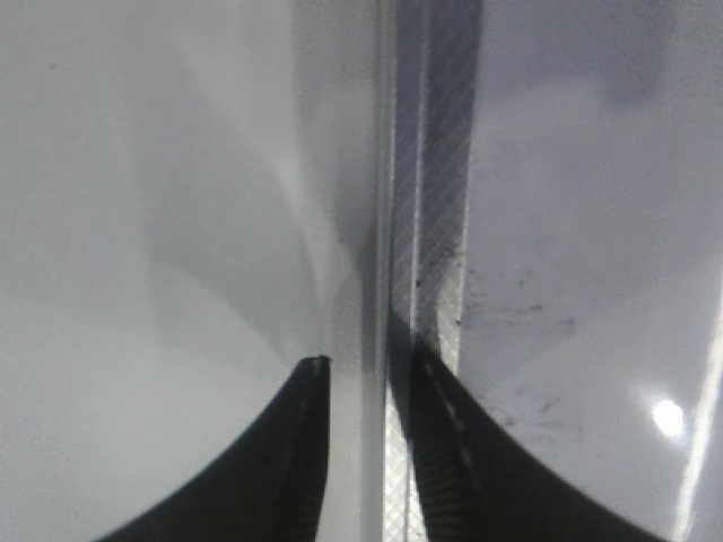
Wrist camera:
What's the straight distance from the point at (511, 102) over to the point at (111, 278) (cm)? 8.9 centimeters
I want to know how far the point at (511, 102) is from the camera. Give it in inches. 4.3 inches
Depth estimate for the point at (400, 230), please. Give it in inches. 4.5 inches
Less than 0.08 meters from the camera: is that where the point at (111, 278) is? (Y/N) N
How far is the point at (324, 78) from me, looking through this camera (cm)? 10.9 centimeters
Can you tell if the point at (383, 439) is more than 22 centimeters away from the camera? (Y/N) N
